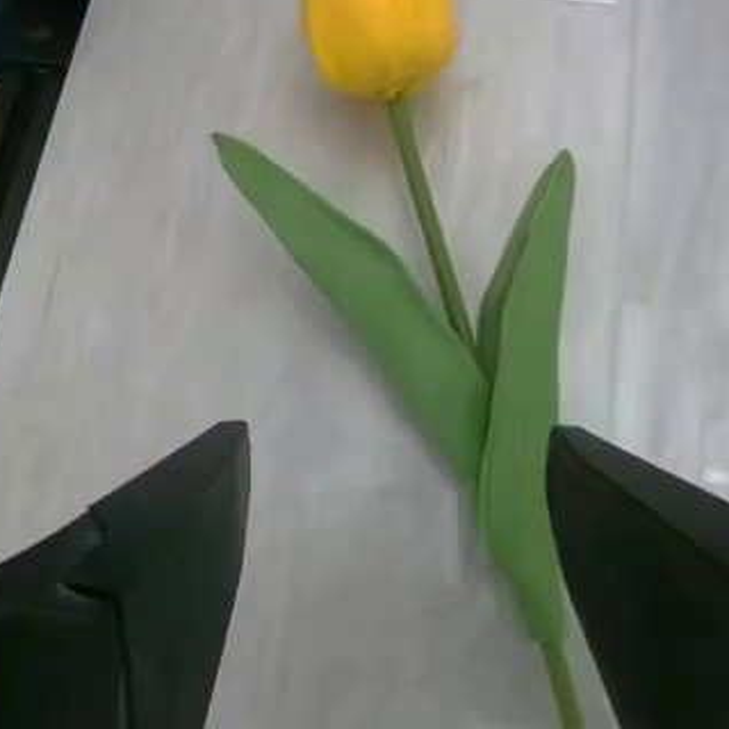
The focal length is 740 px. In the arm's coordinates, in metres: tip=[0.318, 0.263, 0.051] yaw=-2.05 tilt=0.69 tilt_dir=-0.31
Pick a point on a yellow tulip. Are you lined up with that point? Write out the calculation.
Yellow tulip: at (377, 7)
Going straight down, the gripper lands at: (416, 482)
Gap right in the picture: about -0.004 m
Gap up in the picture: about 0.095 m
Picture right, in the arm's axes = (cos(yaw), sin(yaw)) = (cos(-2.05), sin(-2.05)) = (-0.461, -0.887)
Picture up, in the arm's axes = (-sin(yaw), cos(yaw)) = (0.887, -0.461)
Move = gap right * picture right + gap up * picture up = -0.004 * (-0.461, -0.887) + 0.095 * (0.887, -0.461) = (0.086, -0.040) m
Goal = tip + move = (0.318, 0.263) + (0.086, -0.040) = (0.404, 0.223) m
Length of the move = sqrt(0.086^2 + (-0.040)^2) = 0.095 m
Lined up (within 0.02 m)? 0.095 >= 0.02, so no
